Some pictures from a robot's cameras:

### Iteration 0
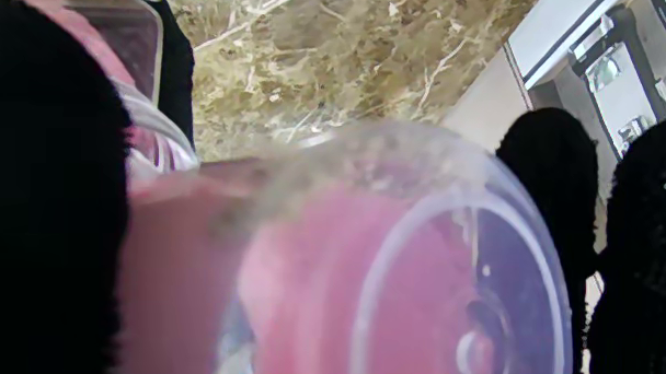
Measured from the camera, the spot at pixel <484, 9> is 657 millimeters away.
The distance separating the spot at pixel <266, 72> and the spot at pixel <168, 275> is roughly 578 millimeters.
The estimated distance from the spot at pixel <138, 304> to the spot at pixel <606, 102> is 734 millimeters.
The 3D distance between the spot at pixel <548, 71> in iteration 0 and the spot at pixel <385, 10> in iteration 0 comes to 302 millimeters.
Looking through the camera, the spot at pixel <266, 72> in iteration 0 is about 629 millimeters away.

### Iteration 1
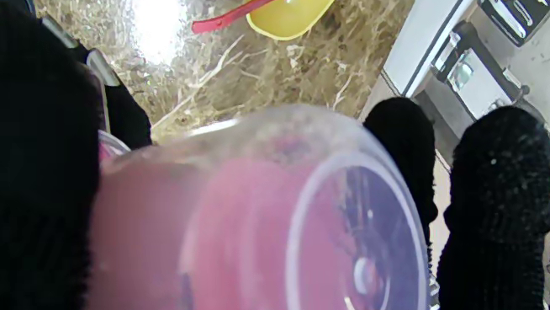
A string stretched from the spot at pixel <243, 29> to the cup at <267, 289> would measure 478 millimeters.
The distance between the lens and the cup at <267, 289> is 66 millimeters.
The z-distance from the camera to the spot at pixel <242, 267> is 66 millimeters.
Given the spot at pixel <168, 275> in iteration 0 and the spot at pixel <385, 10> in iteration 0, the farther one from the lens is the spot at pixel <385, 10> in iteration 0.
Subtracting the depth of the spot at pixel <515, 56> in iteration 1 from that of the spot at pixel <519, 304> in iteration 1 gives -516 millimeters.
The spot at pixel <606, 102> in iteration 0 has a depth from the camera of 697 millimeters.
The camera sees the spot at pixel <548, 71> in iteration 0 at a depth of 786 millimeters.
